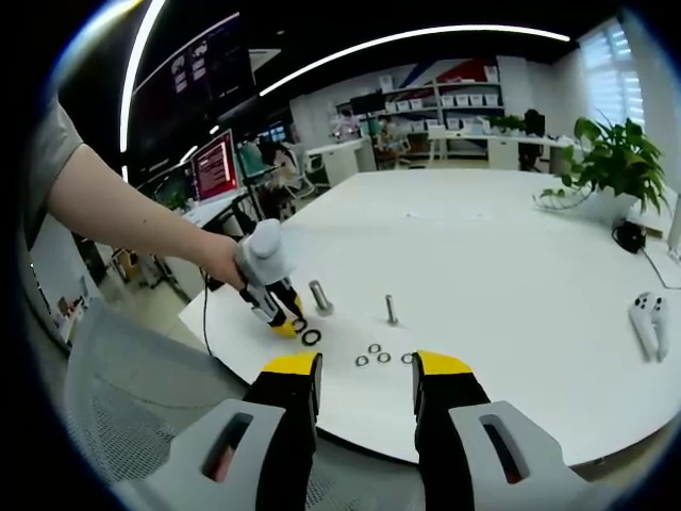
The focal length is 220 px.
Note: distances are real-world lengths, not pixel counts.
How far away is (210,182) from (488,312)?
1022mm

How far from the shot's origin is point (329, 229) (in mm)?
703

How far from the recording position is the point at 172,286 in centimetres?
237.3

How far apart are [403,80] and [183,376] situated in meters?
6.264

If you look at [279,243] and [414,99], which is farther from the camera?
[414,99]

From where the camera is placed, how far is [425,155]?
190.78 inches

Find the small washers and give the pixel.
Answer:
[383,355]

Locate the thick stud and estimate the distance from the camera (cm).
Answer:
[318,296], 37.7 cm

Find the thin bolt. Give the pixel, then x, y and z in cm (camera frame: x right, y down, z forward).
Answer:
[391, 310], at (4.9, 8.3, 32.6)

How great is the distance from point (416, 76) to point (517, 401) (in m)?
6.133

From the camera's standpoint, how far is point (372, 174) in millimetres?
1249

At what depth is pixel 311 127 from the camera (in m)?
5.800

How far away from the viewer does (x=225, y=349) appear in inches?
13.99

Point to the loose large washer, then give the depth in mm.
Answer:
[311, 336], 354 mm

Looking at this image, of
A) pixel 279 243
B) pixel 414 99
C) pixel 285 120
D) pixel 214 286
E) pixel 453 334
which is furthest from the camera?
pixel 285 120

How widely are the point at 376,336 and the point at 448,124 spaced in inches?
218.90

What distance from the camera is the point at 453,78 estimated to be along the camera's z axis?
3.681 m

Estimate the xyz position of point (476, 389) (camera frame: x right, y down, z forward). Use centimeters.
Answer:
(4.3, 4.9, 6.3)

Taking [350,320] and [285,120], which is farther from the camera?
[285,120]

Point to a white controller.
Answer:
[649,319]

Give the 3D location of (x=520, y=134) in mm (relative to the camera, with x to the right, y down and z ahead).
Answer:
(2342, -1731, 2268)

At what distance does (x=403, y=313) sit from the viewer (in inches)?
14.05

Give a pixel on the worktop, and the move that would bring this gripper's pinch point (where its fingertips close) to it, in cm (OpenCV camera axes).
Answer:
[512,256], offset (31.9, -5.3, 27.5)
